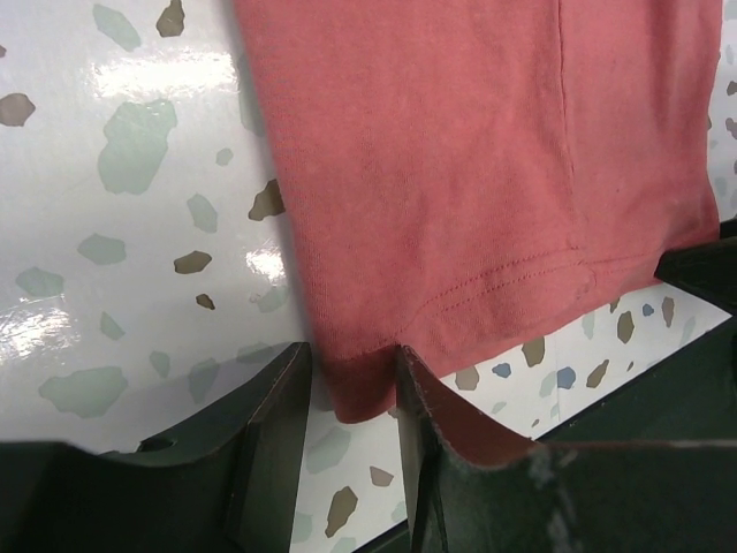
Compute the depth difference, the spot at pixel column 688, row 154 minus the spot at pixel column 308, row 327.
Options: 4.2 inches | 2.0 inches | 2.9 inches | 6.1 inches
2.9 inches
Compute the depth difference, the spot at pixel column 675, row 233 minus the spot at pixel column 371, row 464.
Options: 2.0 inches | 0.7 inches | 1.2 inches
2.0 inches
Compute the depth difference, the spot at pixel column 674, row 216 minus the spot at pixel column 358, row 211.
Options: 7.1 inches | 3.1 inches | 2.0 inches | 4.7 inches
3.1 inches
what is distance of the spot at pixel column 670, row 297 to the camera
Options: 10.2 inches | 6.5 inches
10.2 inches
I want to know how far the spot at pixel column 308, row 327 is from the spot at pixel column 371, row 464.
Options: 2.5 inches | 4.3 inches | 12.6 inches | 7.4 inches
2.5 inches
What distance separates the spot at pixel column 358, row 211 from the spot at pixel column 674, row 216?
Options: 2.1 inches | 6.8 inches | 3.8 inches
6.8 inches
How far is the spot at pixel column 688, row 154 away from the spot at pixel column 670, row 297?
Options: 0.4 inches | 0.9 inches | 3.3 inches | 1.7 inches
3.3 inches
